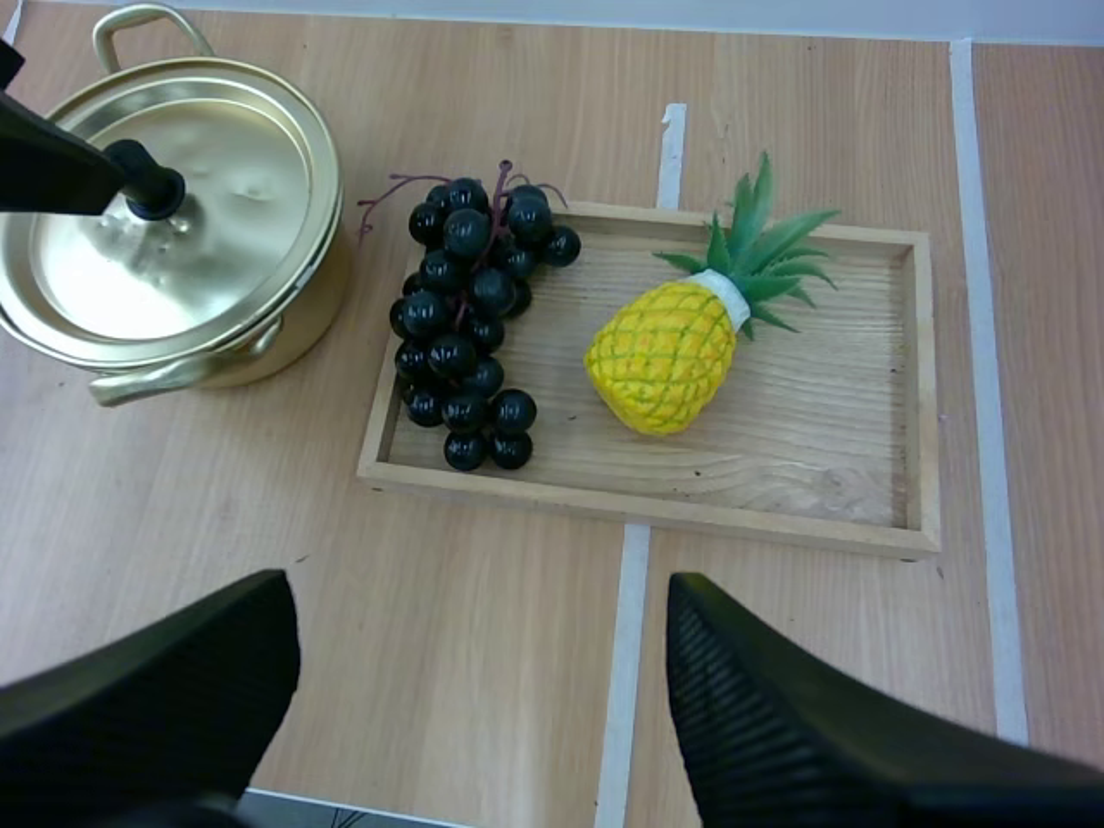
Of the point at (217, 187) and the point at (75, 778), the point at (217, 187) is lower.
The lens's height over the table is 32.1 cm.
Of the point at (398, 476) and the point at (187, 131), the point at (398, 476) is lower.
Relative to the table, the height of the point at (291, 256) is 7.4 cm.
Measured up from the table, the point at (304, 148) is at 7.1 cm.
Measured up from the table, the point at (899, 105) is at 0.0 cm.
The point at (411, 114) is 0.0 cm above the table.
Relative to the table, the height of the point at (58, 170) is 13.4 cm.
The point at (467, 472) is 1.9 cm above the table.
